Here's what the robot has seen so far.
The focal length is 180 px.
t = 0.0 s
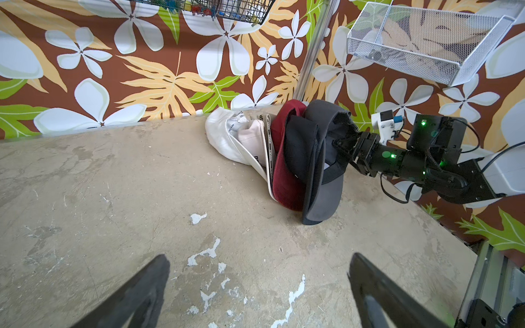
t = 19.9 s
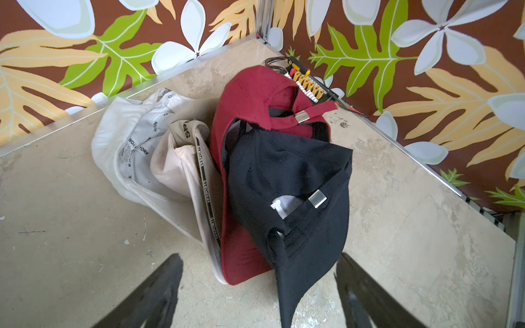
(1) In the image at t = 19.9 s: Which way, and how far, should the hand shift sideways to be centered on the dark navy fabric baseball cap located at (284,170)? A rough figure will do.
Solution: 35 millimeters right
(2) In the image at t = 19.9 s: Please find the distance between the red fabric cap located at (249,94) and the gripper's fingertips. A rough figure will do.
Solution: Around 160 millimeters
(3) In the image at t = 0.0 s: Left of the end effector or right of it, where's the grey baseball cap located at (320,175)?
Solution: Right
